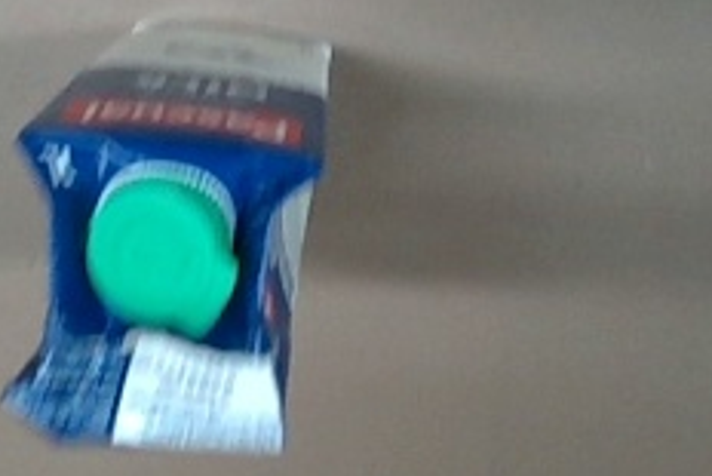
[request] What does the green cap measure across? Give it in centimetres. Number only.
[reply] 3.2
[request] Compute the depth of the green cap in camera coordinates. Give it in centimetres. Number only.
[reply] 26.3
